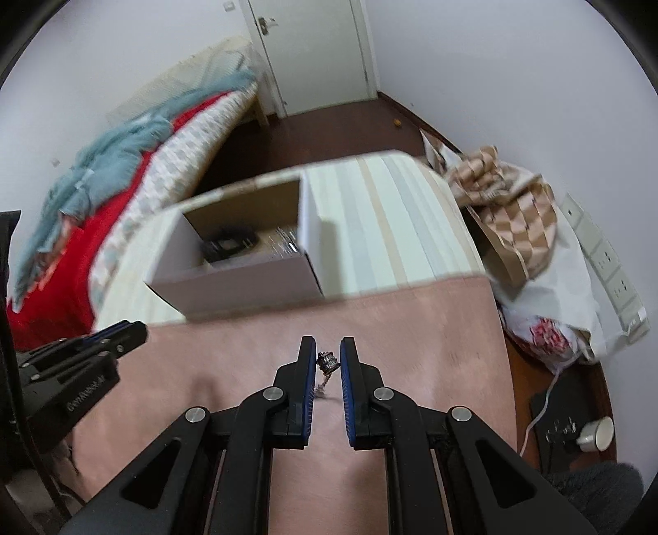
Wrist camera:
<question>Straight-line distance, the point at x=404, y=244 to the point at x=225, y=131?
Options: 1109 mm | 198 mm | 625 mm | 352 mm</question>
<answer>1109 mm</answer>
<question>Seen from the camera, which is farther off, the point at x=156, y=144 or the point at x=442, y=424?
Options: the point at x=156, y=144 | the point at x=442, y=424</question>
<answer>the point at x=156, y=144</answer>
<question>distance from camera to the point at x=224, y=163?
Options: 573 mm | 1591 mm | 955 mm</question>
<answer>1591 mm</answer>
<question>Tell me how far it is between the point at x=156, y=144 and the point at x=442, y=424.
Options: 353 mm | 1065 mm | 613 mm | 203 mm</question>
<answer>1065 mm</answer>
